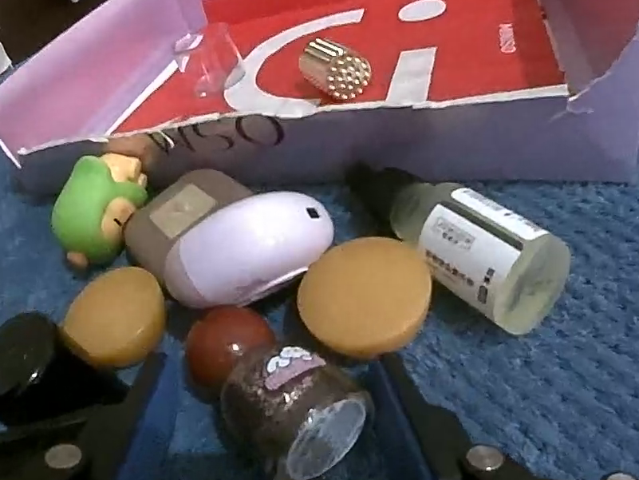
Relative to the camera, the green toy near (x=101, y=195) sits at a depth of 18.9 centimeters.
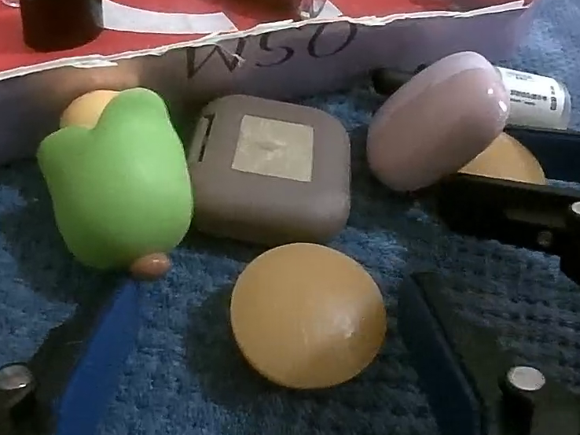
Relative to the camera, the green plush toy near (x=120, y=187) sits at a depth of 10.6 centimeters.
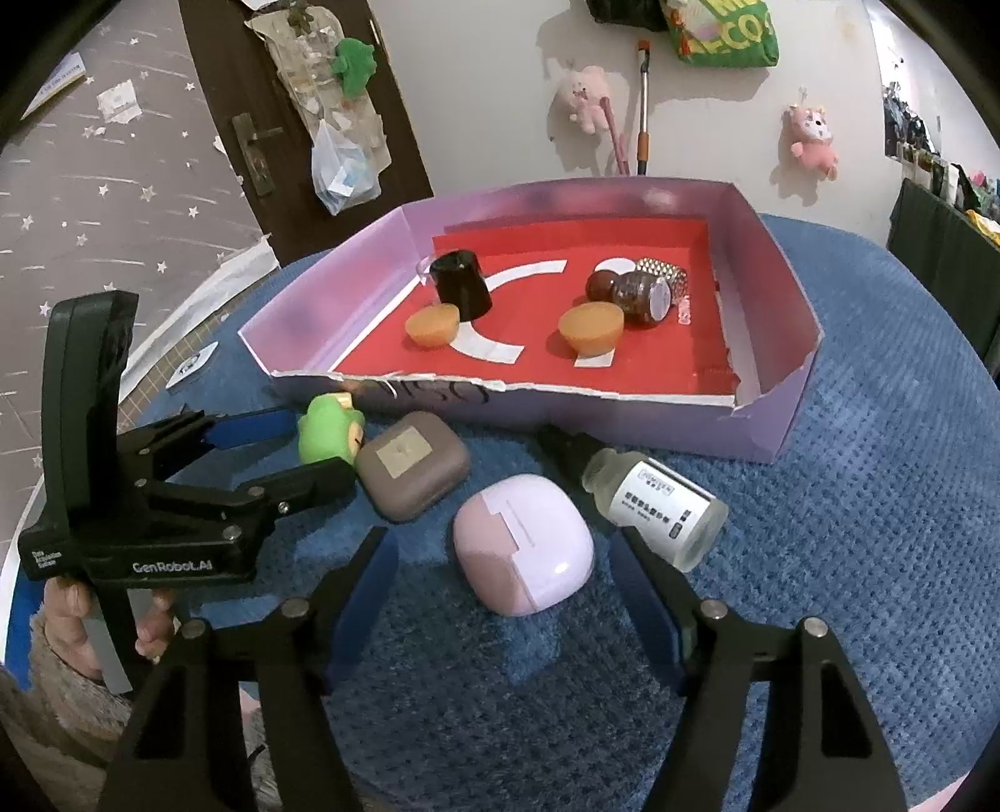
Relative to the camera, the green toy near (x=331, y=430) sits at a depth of 17.3 centimeters.
